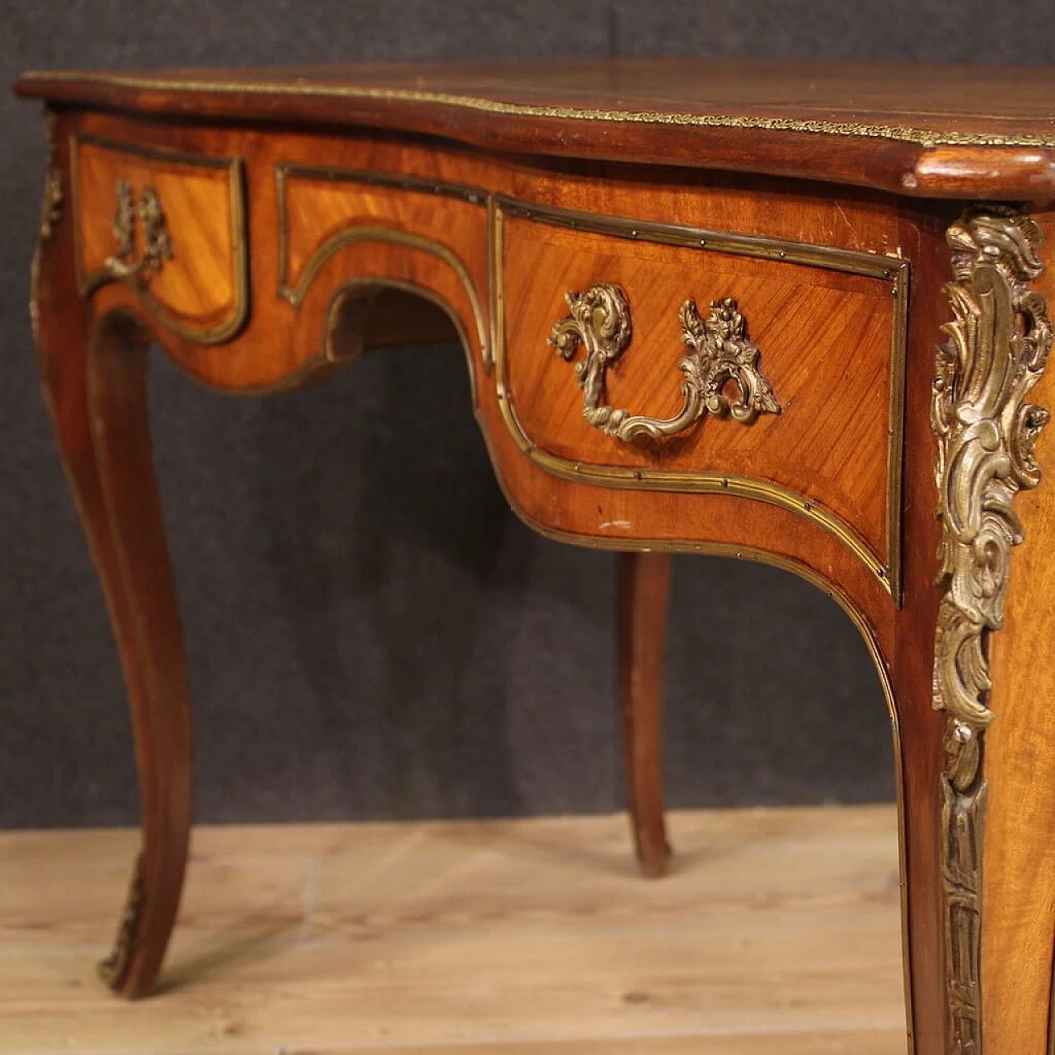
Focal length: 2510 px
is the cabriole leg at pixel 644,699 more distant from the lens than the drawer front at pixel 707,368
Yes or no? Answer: Yes.
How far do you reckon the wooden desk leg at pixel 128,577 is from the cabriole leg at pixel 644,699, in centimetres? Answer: 56.7
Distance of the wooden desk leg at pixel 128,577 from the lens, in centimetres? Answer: 203.8
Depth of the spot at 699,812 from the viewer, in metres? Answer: 2.585
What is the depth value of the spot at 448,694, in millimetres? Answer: 2543
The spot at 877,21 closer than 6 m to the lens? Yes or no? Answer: Yes.
